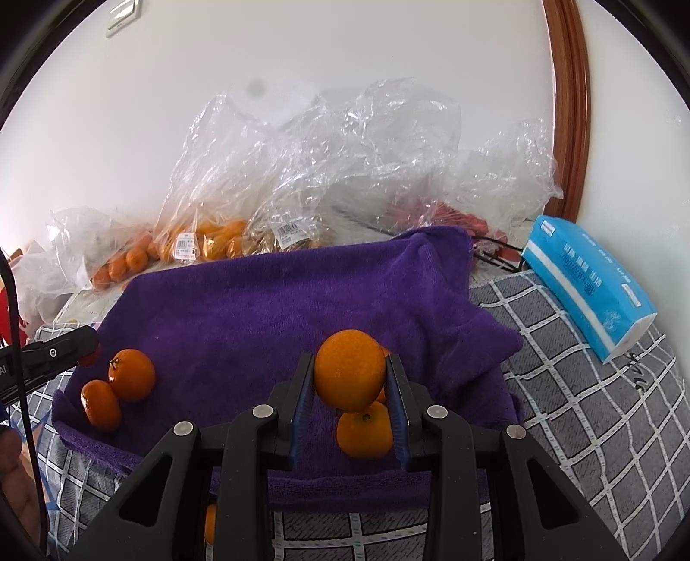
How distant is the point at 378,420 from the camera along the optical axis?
114mm

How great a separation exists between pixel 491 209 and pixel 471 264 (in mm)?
126

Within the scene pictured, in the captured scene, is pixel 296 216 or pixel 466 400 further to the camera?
pixel 296 216

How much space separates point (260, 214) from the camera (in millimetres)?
284

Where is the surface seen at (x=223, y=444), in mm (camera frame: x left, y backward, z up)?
(39, -66, -47)

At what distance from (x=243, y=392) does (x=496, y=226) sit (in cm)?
33.5

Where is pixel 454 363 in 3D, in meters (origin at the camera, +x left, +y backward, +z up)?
(-0.063, -0.149, -0.042)

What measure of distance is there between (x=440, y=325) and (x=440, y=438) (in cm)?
12.1

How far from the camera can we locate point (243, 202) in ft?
1.056

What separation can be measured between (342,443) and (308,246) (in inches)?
8.50

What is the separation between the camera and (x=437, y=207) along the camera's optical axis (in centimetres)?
31.0

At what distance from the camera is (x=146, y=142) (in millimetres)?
297

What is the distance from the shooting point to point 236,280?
253mm

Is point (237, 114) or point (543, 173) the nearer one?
point (237, 114)

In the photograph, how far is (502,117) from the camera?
0.319 metres

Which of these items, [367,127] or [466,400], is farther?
[367,127]

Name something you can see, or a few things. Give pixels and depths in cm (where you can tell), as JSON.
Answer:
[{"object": "checked grey cloth", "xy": [582, 389]}, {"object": "blue tissue pack", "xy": [591, 285]}, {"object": "purple towel", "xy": [259, 311], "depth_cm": 23.5}]

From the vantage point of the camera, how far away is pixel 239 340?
207 mm
